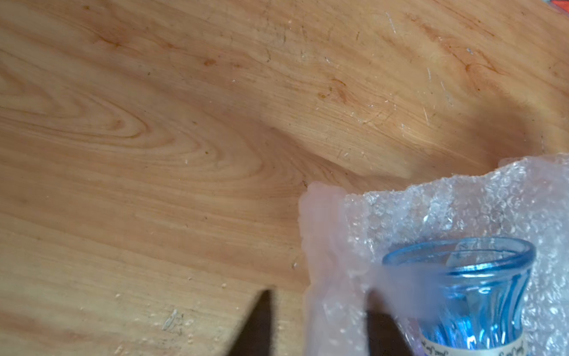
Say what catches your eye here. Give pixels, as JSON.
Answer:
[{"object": "vase", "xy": [478, 307]}]

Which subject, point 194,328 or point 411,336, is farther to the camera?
point 194,328

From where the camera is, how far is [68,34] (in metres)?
0.214

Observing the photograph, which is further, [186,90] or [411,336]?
[186,90]

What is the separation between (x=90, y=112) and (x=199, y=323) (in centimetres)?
15.2

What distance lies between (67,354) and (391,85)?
0.970 ft

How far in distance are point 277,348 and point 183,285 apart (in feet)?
0.252

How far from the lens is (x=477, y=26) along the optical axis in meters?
0.294

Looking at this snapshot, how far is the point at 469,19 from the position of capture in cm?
29.3

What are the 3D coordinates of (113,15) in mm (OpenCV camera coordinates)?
(-127, -115, 221)

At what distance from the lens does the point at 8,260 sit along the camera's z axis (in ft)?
0.639

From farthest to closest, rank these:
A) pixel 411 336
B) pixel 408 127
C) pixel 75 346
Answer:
pixel 408 127, pixel 75 346, pixel 411 336

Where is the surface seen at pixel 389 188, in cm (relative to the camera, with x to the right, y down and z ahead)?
(9.4, 0.8, 24.8)

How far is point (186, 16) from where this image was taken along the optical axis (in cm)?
23.1

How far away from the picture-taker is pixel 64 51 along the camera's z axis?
8.36 inches

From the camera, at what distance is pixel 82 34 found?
0.707ft

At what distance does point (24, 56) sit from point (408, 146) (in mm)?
298

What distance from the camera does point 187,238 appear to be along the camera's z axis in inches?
8.43
